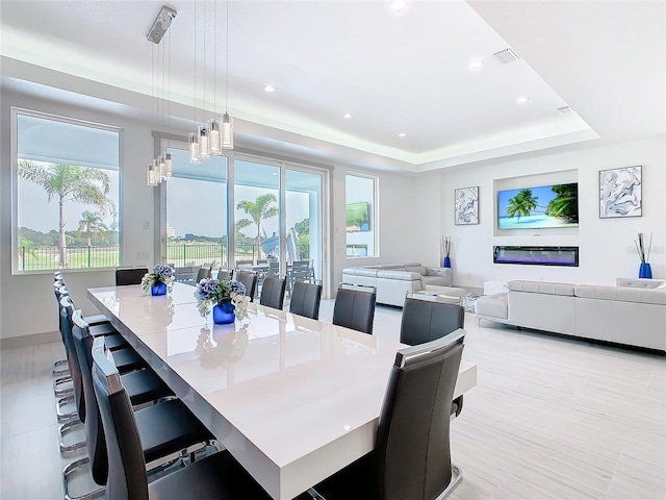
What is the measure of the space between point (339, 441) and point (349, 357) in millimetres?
614

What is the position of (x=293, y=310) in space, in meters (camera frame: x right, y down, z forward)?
(-0.32, 0.50, 2.91)

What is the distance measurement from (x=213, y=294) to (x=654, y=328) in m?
4.22

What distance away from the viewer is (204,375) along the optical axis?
4.25 ft

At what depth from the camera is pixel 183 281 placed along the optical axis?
542 centimetres

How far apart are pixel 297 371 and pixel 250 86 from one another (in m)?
4.29

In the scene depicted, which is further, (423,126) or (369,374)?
(423,126)

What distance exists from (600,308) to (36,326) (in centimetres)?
641

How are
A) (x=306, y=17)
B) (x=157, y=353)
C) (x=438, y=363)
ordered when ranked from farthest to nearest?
(x=306, y=17) > (x=157, y=353) > (x=438, y=363)

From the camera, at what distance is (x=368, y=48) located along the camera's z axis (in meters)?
3.65

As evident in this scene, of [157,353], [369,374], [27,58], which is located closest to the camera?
[369,374]

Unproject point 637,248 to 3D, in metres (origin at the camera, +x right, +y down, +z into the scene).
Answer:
(5.25, -0.03, 6.07)

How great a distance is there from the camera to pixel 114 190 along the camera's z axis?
4.73 metres

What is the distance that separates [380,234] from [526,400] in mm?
5814

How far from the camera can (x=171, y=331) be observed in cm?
195

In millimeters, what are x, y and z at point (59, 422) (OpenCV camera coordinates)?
(-1874, 1181, 2414)

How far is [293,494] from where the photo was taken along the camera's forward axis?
0.79m

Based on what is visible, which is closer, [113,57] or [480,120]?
[113,57]

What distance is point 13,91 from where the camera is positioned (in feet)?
12.7

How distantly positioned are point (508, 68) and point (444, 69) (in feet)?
2.42

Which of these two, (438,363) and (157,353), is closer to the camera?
(438,363)

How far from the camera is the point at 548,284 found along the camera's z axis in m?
4.22

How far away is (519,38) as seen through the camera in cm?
280
